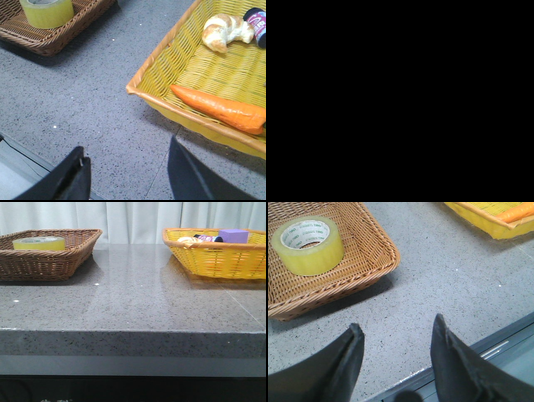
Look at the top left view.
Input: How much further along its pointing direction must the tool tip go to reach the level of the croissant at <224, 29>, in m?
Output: 0.342m
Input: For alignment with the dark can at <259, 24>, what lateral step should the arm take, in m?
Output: right 0.258m
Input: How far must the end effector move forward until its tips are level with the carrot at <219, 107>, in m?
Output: 0.191m
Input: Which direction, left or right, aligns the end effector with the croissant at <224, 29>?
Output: right
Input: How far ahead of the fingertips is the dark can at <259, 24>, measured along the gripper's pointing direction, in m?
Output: 0.353m
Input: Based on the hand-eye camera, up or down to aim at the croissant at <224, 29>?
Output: up
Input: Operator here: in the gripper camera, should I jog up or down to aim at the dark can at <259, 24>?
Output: up
